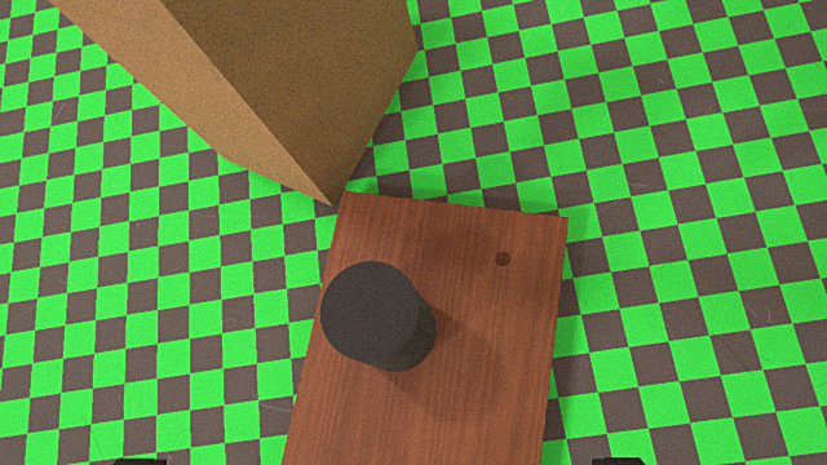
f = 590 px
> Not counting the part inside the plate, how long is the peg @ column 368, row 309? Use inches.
2.0
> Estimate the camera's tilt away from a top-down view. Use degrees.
20
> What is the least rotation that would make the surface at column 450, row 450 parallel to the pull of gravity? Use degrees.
90
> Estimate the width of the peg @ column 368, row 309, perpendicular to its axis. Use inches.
1.4
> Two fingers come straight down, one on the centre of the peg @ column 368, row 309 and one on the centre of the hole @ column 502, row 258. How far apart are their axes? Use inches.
2.2
